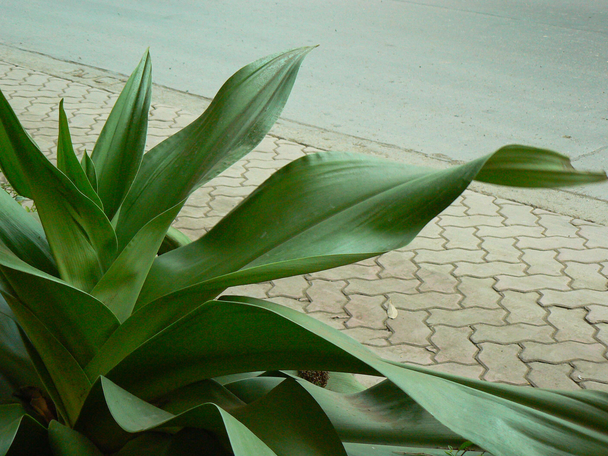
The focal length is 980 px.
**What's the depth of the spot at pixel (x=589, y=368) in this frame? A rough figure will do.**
approximately 2.5m

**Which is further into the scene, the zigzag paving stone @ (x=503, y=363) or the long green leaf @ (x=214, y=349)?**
the zigzag paving stone

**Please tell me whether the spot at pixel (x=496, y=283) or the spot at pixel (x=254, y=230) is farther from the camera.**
the spot at pixel (x=496, y=283)

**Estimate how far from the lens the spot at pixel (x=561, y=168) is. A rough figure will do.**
approximately 1.4m

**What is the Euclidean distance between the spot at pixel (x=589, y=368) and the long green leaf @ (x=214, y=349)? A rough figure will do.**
approximately 1.4m

